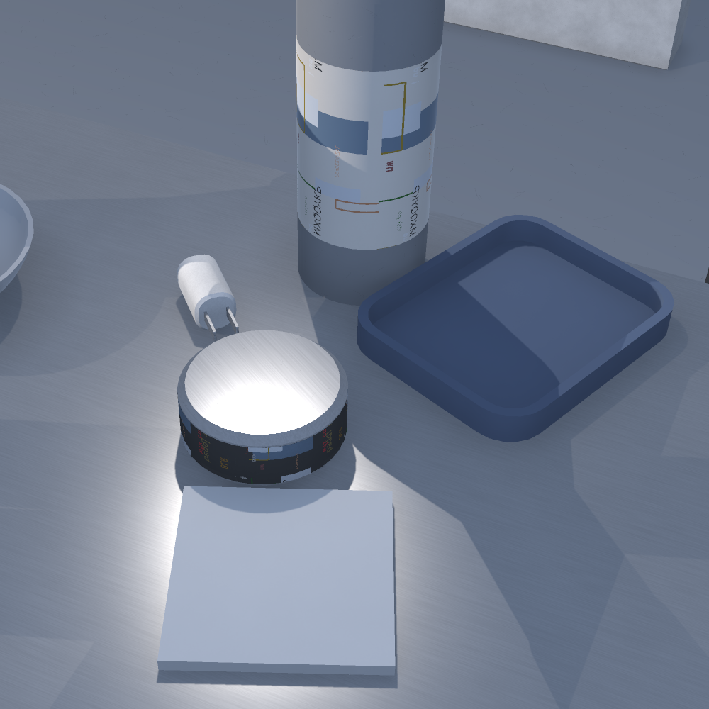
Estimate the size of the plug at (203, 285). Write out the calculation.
Physical size ~ 4.5 cm
Endpoints: (190, 256), (222, 326)
Size in the image = sqrt((222 - 190)**2 + (326 - 256)**2) = 77 px
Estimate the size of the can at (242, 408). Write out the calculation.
Physical size ~ 8.2 cm
Endpoints: (179, 408), (347, 408)
Size in the image = 347 - 179 = 168 px
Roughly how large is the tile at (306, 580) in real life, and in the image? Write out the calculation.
Physical size ~ 10.0 cm
Endpoints: (170, 577), (393, 583)
Size in the image = sqrt((393 - 170)**2 + (583 - 577)**2) = 223 px
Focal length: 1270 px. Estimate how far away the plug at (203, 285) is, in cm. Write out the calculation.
Distance from the camera = focal length * physical size / size in the image = 1270 * 4.5 / 77 = 74.2 cm
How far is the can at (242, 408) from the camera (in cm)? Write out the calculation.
Distance from the camera = focal length * physical size / size in the image = 1270 * 8.2 / 168 = 62.0 cm
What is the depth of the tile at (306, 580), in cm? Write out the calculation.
Distance from the camera = focal length * physical size / size in the image = 1270 * 10.0 / 223 = 57.0 cm
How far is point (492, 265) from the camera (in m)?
0.76
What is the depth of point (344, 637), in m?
0.55
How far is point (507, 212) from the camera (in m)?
2.07
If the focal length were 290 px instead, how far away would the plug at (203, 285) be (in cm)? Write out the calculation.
Distance from the camera = focal length * physical size / size in the image = 290 * 4.5 / 77 = 16.9 cm
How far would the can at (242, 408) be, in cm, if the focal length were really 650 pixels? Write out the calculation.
Distance from the camera = focal length * physical size / size in the image = 650 * 8.2 / 168 = 31.7 cm
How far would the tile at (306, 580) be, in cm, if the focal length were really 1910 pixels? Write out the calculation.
Distance from the camera = focal length * physical size / size in the image = 1910 * 10.0 / 223 = 85.7 cm
